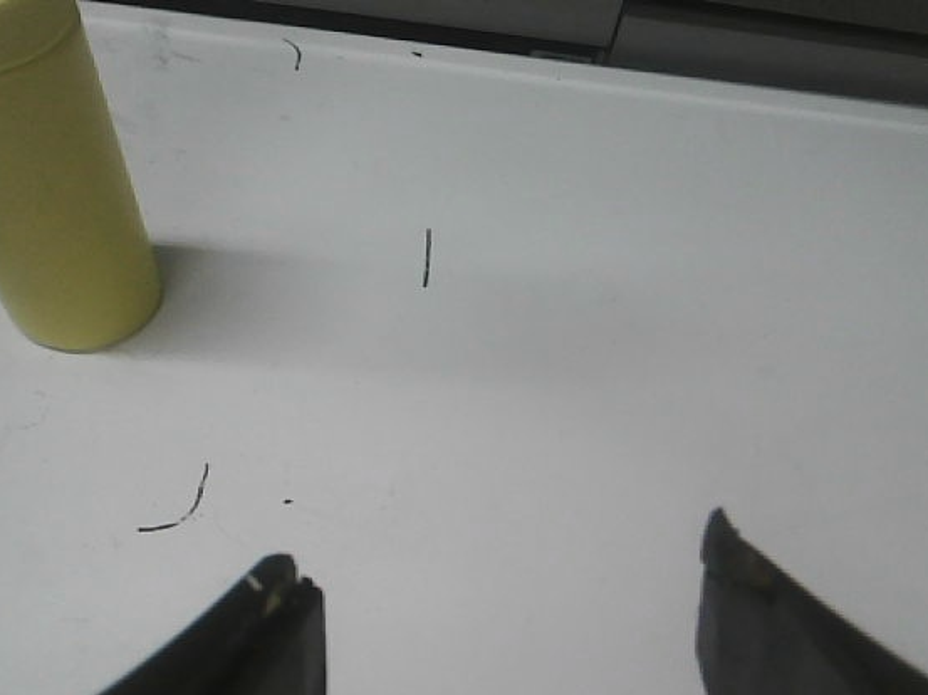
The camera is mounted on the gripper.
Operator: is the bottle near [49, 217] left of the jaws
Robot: yes
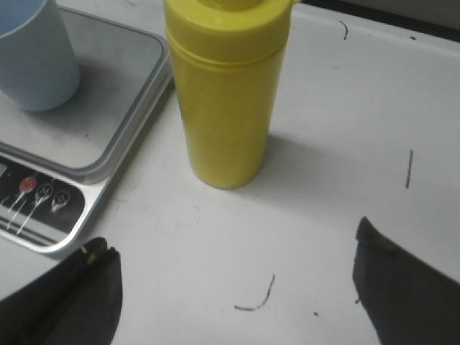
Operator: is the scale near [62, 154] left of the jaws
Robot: yes
